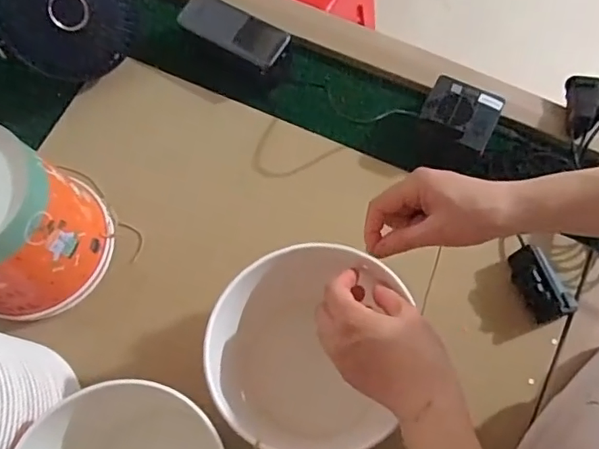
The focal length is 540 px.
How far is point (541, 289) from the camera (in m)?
0.519
